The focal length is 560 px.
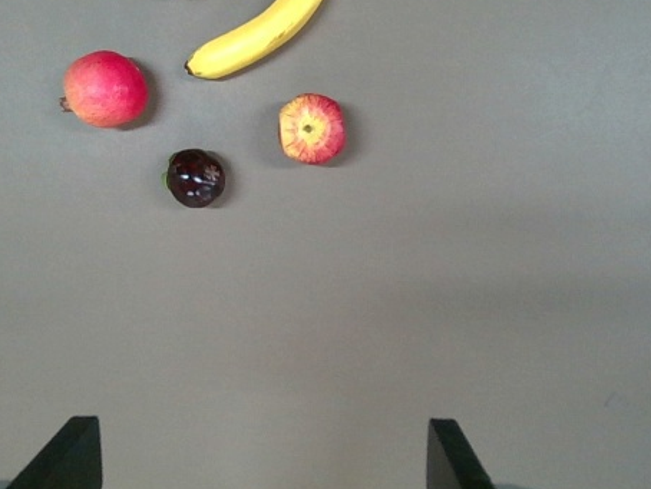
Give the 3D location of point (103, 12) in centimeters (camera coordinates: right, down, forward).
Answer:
(-23.5, -24.7, 57.3)

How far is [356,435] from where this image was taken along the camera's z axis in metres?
0.65

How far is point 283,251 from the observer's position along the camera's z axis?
0.62 metres

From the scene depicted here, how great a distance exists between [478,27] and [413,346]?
1.138 ft

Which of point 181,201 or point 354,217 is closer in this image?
point 181,201

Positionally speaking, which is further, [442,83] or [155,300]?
[155,300]

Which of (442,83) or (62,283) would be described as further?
(62,283)

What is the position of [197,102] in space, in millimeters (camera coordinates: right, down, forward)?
(-138, -153, 589)

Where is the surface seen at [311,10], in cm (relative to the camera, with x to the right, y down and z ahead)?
(-1.4, -23.2, 54.7)

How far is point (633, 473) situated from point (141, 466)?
578 mm

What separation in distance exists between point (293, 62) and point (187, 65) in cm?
11.0

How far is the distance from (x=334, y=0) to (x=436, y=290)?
0.33 metres

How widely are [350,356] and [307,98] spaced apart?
29.1cm

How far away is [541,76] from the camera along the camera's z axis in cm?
58.1

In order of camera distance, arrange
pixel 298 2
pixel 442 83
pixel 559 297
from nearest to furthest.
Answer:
pixel 298 2, pixel 442 83, pixel 559 297

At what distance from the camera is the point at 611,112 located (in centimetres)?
58.6

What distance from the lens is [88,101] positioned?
52.6cm

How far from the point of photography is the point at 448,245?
61.3cm

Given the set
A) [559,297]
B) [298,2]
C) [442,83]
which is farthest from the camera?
[559,297]

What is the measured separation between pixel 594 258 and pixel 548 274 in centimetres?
5.1

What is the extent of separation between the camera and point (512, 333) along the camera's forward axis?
629 mm

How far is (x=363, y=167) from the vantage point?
0.60 metres

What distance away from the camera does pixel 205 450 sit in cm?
65.9
